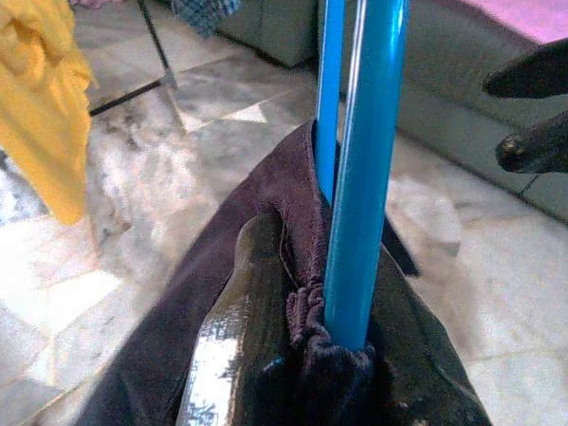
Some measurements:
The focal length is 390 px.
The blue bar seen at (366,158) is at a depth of 0.056 metres.
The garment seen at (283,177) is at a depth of 0.108 metres.
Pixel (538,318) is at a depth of 0.842 metres.
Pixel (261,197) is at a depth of 0.117 metres.
